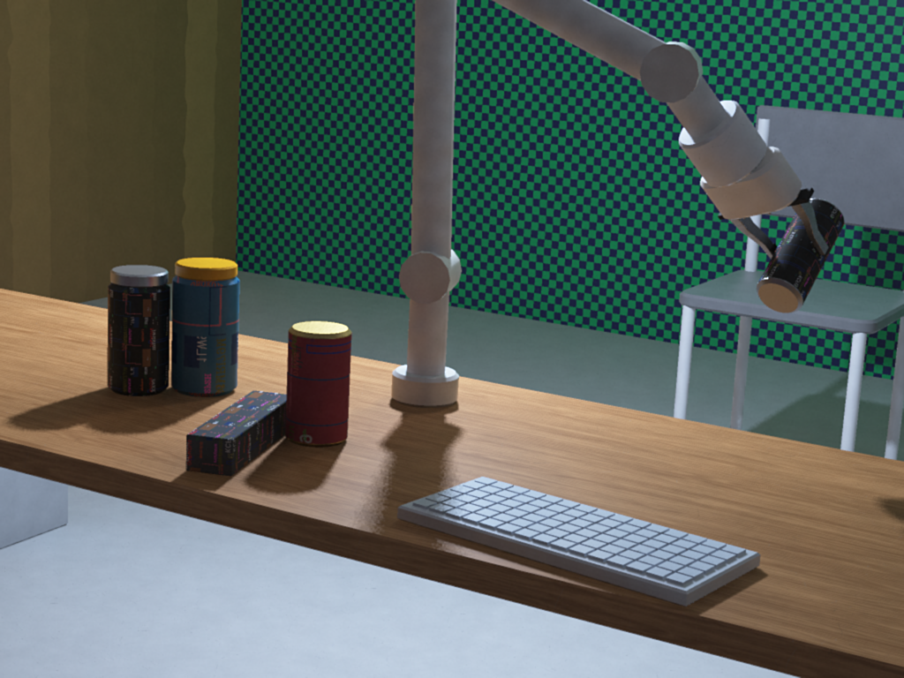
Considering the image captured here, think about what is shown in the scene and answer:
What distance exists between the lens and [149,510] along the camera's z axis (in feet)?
11.123

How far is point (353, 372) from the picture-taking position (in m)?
2.033

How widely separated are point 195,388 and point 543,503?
1.742 ft

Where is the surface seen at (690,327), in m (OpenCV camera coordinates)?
(0.522, -0.024, 3.588)

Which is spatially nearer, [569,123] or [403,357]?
[403,357]

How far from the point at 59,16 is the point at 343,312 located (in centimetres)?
129.6

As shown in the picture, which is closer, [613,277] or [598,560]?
[598,560]

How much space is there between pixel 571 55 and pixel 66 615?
2957 millimetres

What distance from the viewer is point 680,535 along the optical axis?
4.755ft

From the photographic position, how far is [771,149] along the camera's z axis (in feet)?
5.642

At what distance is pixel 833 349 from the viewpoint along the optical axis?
16.259 ft

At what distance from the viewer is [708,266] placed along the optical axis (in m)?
5.114

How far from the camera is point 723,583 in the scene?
1376 millimetres

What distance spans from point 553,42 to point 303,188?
1115 millimetres

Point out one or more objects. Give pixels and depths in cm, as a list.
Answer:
- keyboard [583, 539]: 142.5 cm
- jar [205, 327]: 186.1 cm

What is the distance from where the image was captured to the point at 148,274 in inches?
72.63

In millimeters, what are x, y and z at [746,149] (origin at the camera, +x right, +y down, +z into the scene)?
(305, -196, 1698)

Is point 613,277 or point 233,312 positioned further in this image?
point 613,277
